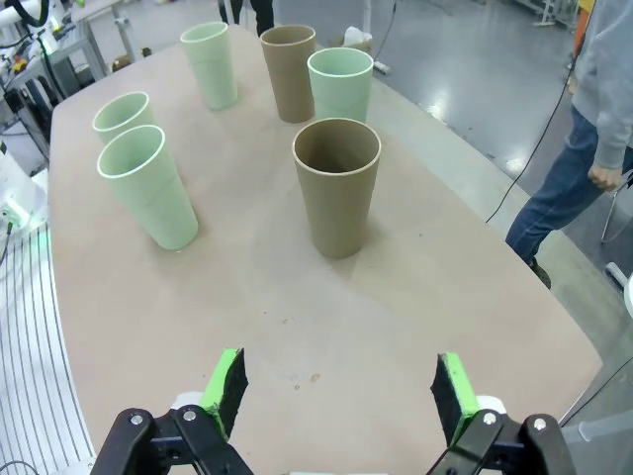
The point at <423, 86> to the brown cup at <336, 189>, how far?
A. 146.0 centimeters
B. 227.2 centimeters
=> B
If I'm looking through this camera, how far away is the brown cup at <336, 189>?
A. 14.6 centimeters
B. 21.9 centimeters
C. 49.8 centimeters
D. 33.1 centimeters
=> D
distance camera the point at <50, 61>
A. 99.2 centimeters
B. 232.5 centimeters
C. 151.9 centimeters
D. 356.0 centimeters
=> C
